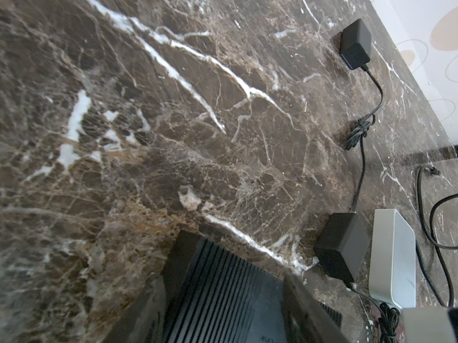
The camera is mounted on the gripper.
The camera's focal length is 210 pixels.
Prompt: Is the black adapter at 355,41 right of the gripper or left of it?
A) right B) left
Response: A

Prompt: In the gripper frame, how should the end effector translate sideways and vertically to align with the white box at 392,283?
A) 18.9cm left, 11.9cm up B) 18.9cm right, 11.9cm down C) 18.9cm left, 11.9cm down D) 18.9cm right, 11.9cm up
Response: B

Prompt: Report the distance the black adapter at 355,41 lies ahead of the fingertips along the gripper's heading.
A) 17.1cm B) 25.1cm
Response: B

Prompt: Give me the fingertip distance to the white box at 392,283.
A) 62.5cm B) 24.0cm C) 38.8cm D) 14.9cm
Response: B

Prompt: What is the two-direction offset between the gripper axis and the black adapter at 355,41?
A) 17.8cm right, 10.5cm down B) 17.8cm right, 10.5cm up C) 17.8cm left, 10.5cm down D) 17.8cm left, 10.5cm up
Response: B

